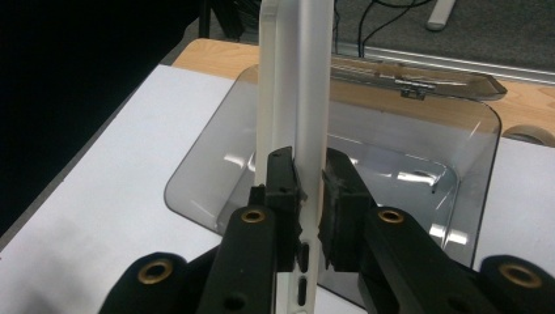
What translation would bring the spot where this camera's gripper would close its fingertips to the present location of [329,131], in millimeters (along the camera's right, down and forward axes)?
(55, -37, 236)

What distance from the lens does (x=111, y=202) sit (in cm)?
38.6

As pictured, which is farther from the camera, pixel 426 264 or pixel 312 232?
pixel 312 232

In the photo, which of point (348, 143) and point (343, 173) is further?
point (348, 143)

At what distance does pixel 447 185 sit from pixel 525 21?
1310 millimetres

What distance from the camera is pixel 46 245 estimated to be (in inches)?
14.97

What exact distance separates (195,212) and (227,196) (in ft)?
0.235

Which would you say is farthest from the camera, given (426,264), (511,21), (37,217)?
(511,21)

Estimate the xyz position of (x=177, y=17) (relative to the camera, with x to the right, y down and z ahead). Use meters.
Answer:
(-0.460, -0.642, 1.307)

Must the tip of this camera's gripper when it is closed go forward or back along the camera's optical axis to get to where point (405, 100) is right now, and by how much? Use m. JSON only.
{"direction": "forward", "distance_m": 0.149}

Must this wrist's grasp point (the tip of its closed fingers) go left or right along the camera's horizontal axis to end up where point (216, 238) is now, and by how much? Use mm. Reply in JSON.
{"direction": "left", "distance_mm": 77}

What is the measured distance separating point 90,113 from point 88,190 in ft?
2.525

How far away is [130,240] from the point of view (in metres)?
0.349

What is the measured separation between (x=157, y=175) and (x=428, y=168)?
0.334 m

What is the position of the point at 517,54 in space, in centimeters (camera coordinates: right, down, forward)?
(90.6, -38.5, 106.3)

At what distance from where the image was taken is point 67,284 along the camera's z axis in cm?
34.2

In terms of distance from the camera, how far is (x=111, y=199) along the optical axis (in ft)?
1.275

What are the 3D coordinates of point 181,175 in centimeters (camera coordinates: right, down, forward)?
(-8.7, 1.8, 25.7)

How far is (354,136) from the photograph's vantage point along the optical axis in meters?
0.336

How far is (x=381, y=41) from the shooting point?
51.01 inches

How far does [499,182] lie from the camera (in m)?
0.271

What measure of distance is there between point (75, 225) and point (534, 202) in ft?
1.724

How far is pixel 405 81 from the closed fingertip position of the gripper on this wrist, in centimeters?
18.0

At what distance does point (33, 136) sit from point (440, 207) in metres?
1.118

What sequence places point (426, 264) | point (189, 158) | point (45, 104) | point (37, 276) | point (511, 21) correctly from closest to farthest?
point (426, 264) → point (189, 158) → point (37, 276) → point (45, 104) → point (511, 21)

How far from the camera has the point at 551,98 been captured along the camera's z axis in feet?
1.045

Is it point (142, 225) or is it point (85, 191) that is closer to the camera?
point (142, 225)
